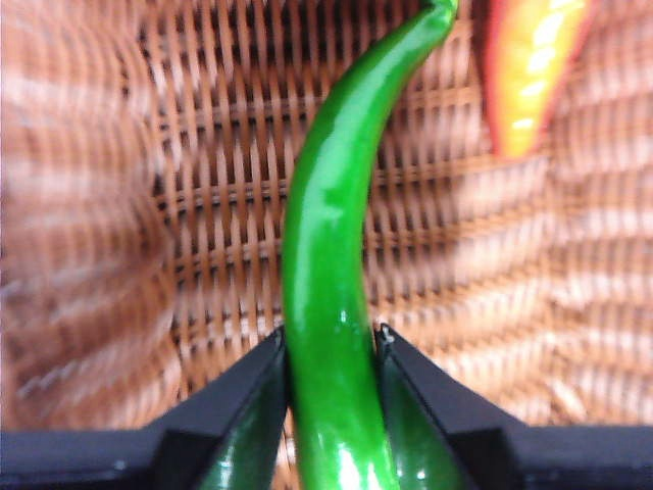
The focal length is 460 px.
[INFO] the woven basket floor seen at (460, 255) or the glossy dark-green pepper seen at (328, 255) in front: glossy dark-green pepper
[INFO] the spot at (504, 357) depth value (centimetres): 17.5
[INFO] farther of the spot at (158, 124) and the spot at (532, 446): spot at (158, 124)
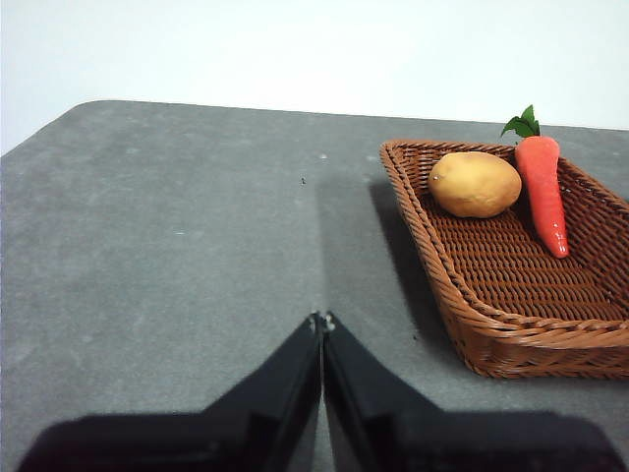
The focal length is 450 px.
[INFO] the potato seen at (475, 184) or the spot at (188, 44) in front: potato seen at (475, 184)
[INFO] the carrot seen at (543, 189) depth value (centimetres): 41.2
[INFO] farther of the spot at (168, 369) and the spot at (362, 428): spot at (168, 369)
